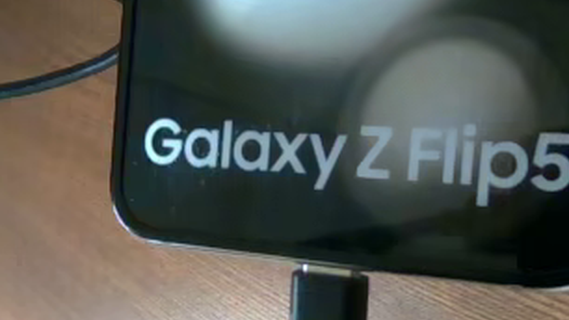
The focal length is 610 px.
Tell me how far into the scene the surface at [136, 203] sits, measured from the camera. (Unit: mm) That's 93 millimetres.
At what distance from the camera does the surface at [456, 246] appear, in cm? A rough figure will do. The camera is 7 centimetres from the surface at [456, 246].
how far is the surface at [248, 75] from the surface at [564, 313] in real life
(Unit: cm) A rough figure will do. About 14 centimetres.
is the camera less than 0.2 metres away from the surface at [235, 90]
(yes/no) Yes
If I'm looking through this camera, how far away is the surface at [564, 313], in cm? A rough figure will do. The camera is 17 centimetres from the surface at [564, 313].
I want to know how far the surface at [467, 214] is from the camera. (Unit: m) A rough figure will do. Close to 0.07 metres.
